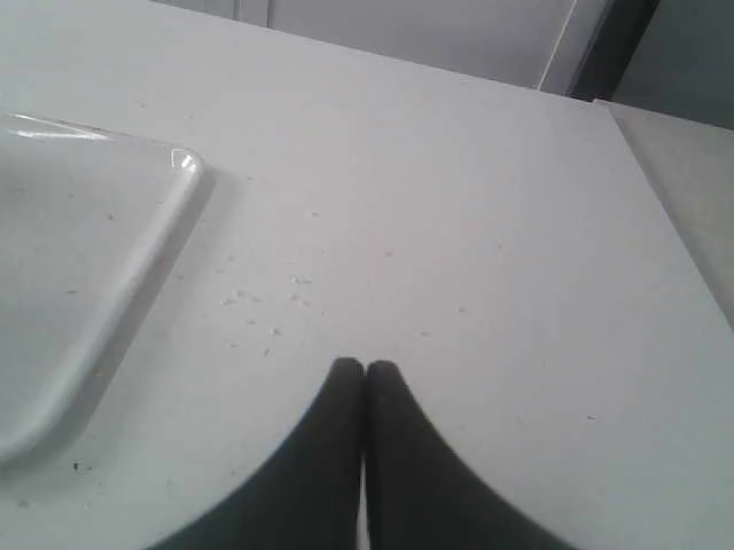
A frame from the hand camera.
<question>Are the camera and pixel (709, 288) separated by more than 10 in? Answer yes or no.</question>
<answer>yes</answer>
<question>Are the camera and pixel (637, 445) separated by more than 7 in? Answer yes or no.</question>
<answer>yes</answer>
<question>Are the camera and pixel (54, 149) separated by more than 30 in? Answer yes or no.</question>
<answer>no</answer>
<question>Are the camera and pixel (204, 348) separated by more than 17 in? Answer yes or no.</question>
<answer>no</answer>
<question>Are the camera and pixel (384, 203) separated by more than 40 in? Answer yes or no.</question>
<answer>no</answer>
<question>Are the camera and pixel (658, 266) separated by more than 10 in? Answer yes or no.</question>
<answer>yes</answer>
